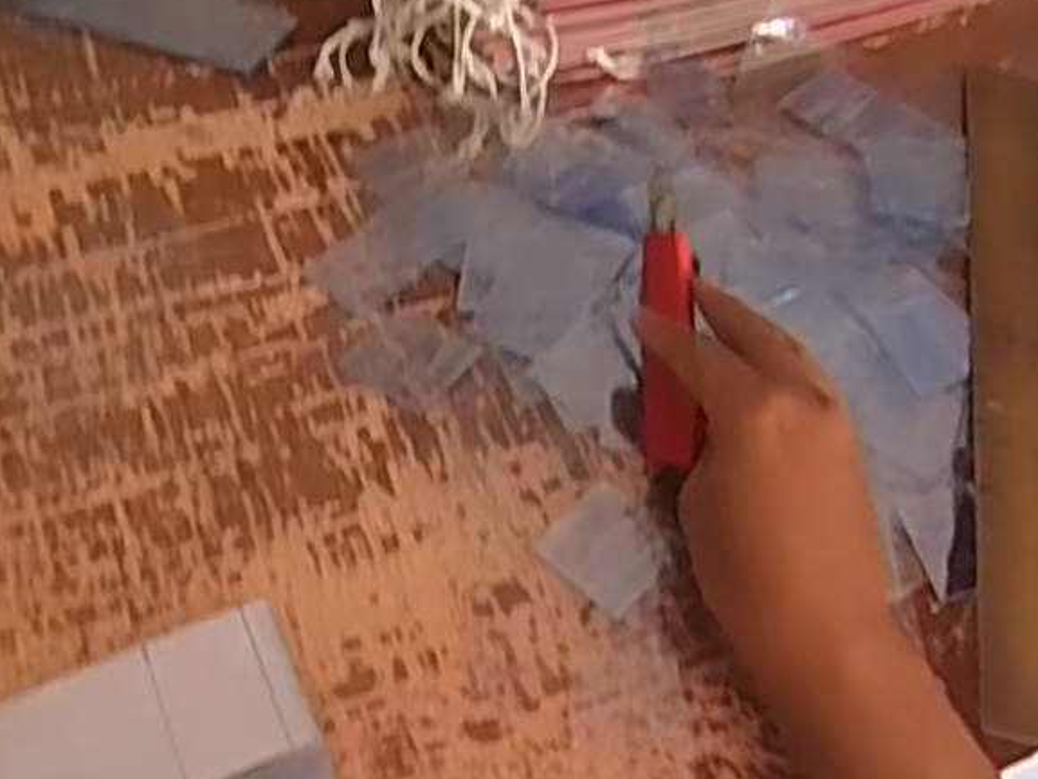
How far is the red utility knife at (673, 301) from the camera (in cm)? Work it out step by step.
Edges: (664, 174), (675, 472)
Real size across the line of sight ≈ 13.4 cm
Apparent size = √((675 − 664)² + (472 − 174)²) = 298 px
Focal length ≈ 1190 px
Distance from the camera = focal length × real size / apparent size = 1190 × 13.4 / 298 = 53.5 cm
